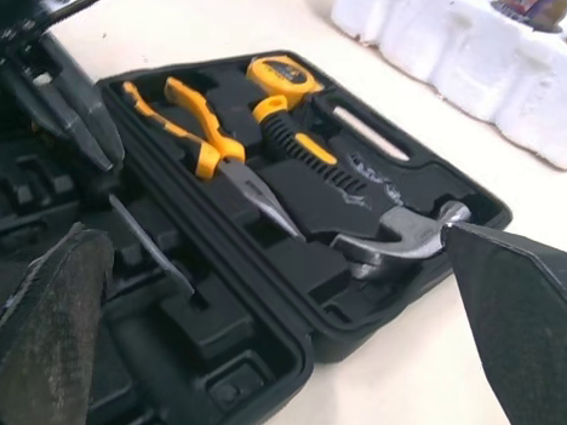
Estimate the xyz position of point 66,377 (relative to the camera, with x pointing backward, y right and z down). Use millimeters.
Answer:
(-73, -34, 26)

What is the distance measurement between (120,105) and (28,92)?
6.5cm

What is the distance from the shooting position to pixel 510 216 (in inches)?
12.55

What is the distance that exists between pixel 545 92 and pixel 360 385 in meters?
0.369

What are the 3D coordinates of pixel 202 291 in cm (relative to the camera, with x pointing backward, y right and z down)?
(-21.2, -3.7, 3.5)

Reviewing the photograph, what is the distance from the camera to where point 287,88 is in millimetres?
361

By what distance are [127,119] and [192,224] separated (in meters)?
0.090

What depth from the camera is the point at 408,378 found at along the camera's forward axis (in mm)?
216

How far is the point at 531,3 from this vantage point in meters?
0.446

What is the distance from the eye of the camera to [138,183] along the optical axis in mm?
249

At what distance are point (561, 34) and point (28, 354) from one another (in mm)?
518

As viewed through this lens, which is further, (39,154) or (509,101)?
(509,101)

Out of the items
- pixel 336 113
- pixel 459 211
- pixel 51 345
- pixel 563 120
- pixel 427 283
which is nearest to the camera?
pixel 51 345

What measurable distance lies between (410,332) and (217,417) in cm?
10.6

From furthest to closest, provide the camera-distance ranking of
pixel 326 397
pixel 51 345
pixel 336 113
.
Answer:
pixel 336 113 → pixel 326 397 → pixel 51 345

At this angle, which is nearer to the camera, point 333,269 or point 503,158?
point 333,269

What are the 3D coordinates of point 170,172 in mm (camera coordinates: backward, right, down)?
(-256, -63, -22)

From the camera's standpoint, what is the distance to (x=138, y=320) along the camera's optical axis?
0.201 meters

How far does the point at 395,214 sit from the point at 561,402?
0.221m

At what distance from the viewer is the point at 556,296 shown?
0.070 meters

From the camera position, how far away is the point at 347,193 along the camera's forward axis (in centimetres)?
29.1

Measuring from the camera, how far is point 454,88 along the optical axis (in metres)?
0.506

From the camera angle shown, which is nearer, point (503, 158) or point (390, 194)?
point (390, 194)
